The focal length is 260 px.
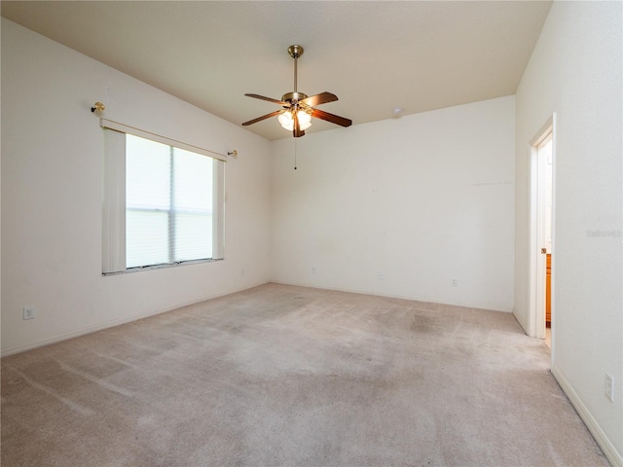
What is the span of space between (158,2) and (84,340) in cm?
320

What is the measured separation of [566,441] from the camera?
4.64ft

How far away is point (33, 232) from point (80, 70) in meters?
1.74

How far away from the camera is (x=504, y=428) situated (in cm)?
150

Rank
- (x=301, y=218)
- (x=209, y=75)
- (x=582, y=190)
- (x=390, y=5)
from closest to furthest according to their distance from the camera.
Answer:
1. (x=582, y=190)
2. (x=390, y=5)
3. (x=209, y=75)
4. (x=301, y=218)

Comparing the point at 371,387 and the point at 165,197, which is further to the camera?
the point at 165,197

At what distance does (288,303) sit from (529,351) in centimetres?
287

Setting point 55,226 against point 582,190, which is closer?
point 582,190

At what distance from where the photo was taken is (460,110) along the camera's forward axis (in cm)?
390

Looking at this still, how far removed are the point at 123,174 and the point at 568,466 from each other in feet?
14.3

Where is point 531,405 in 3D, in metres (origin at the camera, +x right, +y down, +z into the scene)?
(1.43, 1.11, 1.71)

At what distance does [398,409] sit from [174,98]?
14.4 ft

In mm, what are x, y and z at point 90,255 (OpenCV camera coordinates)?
(-2412, 239, 2871)

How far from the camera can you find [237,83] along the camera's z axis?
131 inches

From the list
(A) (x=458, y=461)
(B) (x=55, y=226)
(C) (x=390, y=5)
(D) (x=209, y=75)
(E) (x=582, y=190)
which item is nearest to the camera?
(A) (x=458, y=461)

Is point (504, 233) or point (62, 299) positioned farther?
point (504, 233)

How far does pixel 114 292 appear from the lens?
10.1ft

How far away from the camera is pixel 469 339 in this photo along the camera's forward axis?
2752 mm

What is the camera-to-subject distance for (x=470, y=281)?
3865 millimetres

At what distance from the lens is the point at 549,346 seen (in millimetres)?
2553

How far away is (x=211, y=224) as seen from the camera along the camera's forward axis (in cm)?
438

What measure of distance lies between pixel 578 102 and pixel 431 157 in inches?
96.5

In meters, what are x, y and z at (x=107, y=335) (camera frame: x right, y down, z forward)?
(-2.18, 1.09, 2.81)
